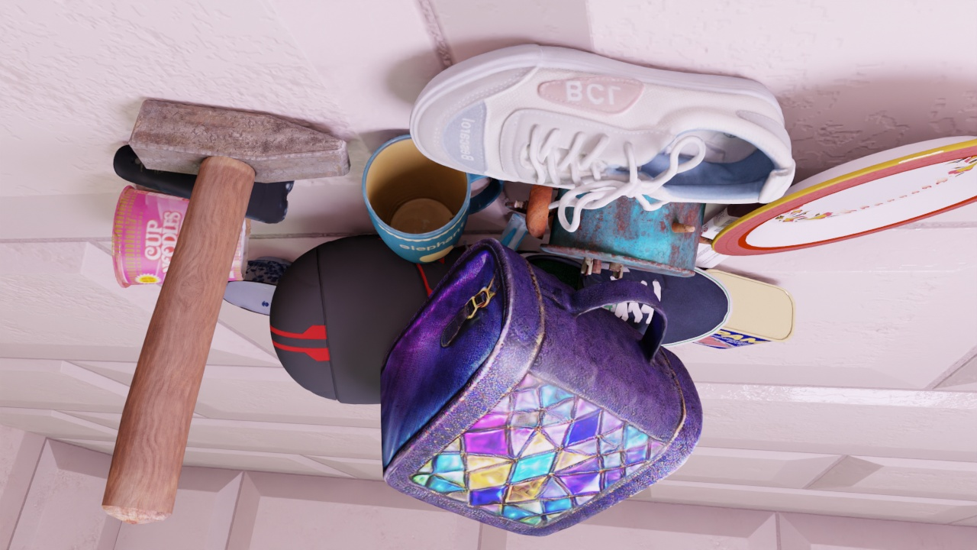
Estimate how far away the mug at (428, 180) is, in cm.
57.3
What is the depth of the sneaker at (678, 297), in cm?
62.2
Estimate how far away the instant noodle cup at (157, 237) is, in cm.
67.2
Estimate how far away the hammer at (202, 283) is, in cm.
49.1
